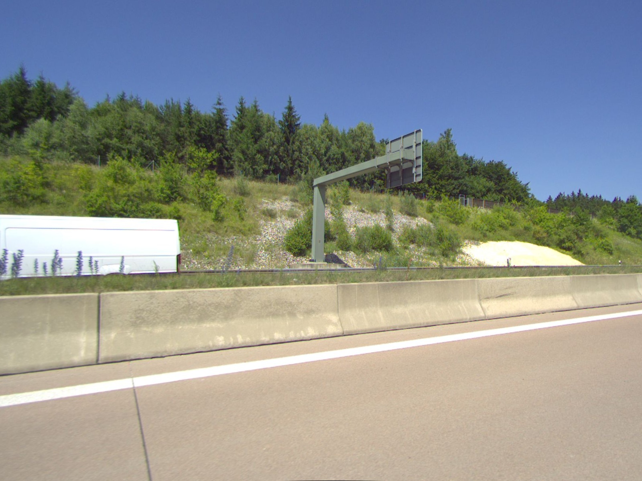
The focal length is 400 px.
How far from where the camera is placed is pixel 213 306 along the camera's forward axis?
19.0 feet

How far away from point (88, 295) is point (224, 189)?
3886 cm

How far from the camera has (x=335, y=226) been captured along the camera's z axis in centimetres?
4104

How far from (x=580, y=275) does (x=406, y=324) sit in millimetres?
6385

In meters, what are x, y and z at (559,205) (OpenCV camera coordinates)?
(41.44, -5.95, 66.97)

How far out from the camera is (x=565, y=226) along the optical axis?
204 ft

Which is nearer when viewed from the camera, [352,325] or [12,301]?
[12,301]

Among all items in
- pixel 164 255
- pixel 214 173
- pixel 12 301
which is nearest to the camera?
pixel 12 301

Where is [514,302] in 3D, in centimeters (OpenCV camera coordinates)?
(442, 135, 885)

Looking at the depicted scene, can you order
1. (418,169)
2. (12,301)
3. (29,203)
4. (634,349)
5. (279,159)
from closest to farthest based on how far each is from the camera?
(12,301)
(634,349)
(418,169)
(29,203)
(279,159)

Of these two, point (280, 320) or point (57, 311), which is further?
point (280, 320)

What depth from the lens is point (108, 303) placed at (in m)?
5.17

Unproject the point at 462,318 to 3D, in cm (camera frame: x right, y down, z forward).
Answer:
(285, 152, 785)

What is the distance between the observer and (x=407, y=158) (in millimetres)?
22859

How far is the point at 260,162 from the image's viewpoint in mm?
64893

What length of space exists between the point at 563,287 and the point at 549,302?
3.10 feet

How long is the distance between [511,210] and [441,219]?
15913 millimetres

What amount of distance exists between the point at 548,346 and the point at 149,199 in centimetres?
3232

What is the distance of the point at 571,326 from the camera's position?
7.17 metres

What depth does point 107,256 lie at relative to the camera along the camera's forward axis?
41.9 feet

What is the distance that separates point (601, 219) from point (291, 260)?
2849 inches

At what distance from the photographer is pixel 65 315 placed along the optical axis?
494cm

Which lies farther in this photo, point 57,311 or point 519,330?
point 519,330
